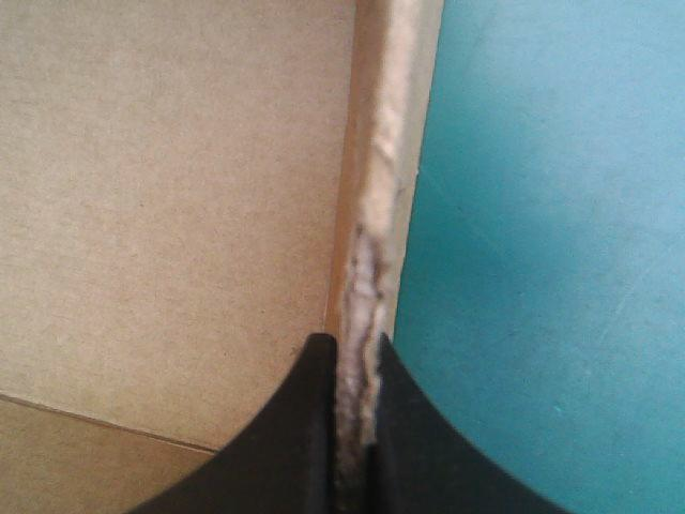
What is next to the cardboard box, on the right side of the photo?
A flat teal surface is next to the cardboard box.
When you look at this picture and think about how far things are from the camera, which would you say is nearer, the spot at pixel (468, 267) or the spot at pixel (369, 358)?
spot at pixel (369, 358)
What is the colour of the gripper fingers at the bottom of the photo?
The gripper fingers are black.
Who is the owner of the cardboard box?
The photo cannot show that.
